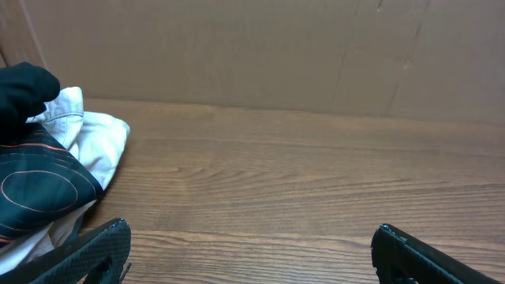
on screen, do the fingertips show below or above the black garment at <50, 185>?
Below.

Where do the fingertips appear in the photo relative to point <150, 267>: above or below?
Above.

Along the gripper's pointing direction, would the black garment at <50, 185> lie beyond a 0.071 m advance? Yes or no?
yes

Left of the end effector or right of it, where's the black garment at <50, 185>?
Left.

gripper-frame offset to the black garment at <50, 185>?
0.165 m to the left, 0.050 m down and 0.099 m forward.

